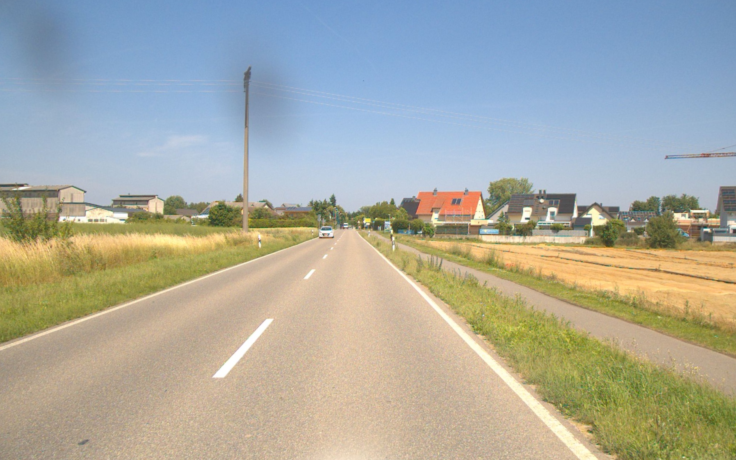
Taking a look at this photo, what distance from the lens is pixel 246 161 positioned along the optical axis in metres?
44.7

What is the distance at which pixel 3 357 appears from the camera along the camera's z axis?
7.45 metres

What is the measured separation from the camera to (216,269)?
2197 centimetres

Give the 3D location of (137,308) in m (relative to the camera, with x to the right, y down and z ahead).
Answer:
(-4.33, 1.41, 11.91)

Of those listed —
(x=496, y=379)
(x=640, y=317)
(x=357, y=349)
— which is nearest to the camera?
(x=496, y=379)

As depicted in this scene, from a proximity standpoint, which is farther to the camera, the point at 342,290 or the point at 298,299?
the point at 342,290

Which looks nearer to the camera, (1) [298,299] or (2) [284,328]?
(2) [284,328]

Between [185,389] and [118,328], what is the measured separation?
4.13 metres

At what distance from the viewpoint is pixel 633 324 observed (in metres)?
14.1

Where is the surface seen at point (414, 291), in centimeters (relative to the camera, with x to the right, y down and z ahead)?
(114, 143, 1529)

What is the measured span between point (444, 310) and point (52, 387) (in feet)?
24.6

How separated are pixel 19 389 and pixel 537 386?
497 cm

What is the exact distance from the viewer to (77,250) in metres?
20.4

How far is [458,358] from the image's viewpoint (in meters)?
7.61

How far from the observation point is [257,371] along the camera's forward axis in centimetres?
667

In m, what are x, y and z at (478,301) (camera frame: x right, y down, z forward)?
(2.22, 1.36, 12.61)

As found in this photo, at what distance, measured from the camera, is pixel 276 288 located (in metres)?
15.5

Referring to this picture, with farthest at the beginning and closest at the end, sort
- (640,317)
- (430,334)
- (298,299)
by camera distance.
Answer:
(640,317), (298,299), (430,334)

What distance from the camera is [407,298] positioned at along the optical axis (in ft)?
46.4

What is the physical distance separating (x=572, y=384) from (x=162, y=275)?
49.0 ft

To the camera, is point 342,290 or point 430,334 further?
point 342,290

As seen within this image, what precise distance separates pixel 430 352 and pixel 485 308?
4.06 metres

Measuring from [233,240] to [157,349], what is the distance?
3601 cm
